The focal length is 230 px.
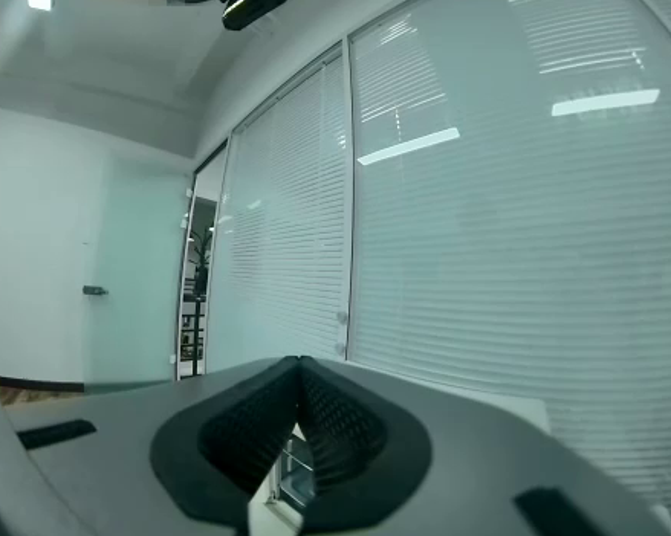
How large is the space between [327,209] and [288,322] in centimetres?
46.8

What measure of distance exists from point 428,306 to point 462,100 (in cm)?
55.5

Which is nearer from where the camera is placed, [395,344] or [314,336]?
[395,344]

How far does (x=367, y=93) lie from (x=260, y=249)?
0.817 m

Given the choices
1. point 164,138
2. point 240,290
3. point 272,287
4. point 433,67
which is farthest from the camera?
point 164,138

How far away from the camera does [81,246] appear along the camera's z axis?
1.232m

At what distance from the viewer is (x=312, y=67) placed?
912mm

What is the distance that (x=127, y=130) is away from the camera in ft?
4.714

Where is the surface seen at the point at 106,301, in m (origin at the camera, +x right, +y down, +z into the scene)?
(-1.889, 0.328, 1.367)

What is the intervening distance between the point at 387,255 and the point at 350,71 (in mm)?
769

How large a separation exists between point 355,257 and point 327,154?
42.5 cm

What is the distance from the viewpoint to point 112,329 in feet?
4.557

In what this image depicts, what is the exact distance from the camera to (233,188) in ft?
4.410

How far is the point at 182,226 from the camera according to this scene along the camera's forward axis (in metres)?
1.927

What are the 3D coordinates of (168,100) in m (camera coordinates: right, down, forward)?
(-1.743, -1.822, 1.710)

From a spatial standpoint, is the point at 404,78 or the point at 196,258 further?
the point at 196,258

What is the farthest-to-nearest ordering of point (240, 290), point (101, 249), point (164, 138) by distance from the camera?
point (164, 138) > point (101, 249) > point (240, 290)

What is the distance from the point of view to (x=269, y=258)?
3.331 ft

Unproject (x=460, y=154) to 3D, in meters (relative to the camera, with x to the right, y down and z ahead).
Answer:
(0.326, -0.278, 0.525)

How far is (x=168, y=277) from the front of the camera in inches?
71.68

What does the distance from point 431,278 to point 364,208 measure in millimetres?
292

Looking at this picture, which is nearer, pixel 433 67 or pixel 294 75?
pixel 433 67

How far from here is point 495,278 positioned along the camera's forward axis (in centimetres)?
47.3
